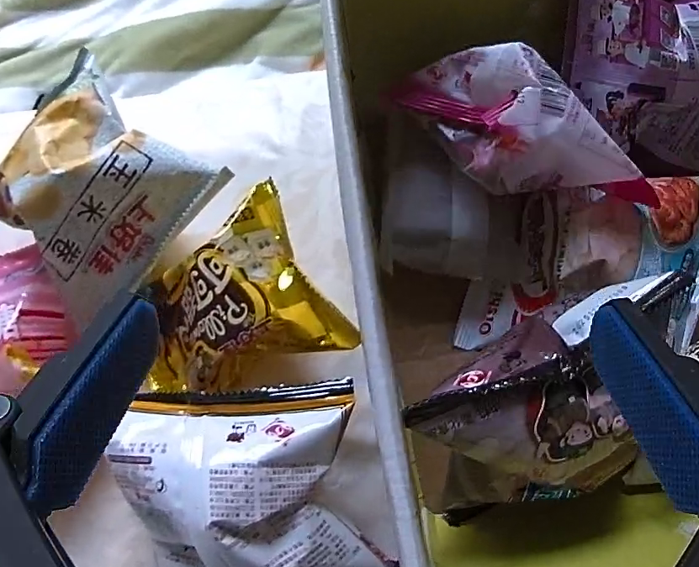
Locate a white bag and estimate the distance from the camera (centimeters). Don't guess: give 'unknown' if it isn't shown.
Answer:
251,489, 18.8 cm
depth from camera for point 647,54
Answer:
21.2 cm
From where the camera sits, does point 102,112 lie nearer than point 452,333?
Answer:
yes
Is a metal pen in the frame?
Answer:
no
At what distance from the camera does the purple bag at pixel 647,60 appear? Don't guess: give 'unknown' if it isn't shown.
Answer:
21.4 cm
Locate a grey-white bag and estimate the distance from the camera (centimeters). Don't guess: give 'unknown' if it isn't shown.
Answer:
108,195, 22.8 cm
